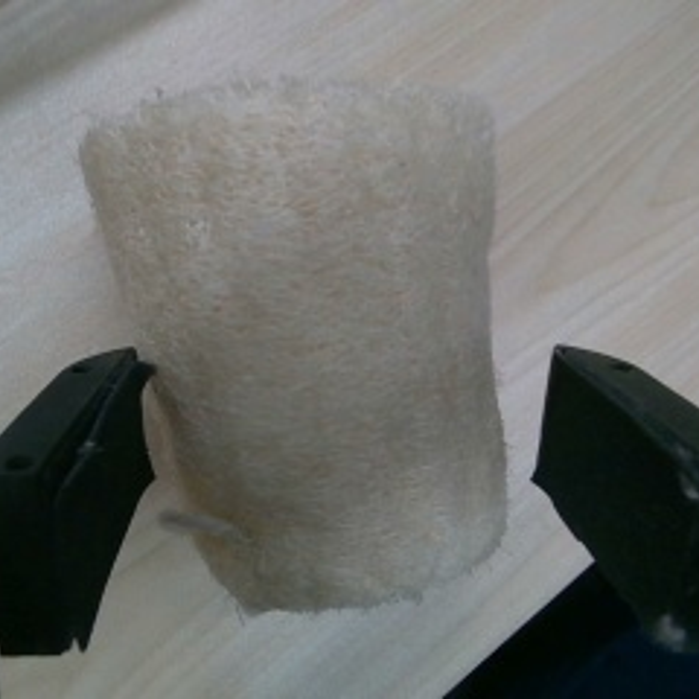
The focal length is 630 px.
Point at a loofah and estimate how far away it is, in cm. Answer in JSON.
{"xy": [307, 336], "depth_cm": 8.1}
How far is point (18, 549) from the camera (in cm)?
6.7
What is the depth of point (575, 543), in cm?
17.0
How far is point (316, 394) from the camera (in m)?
0.083
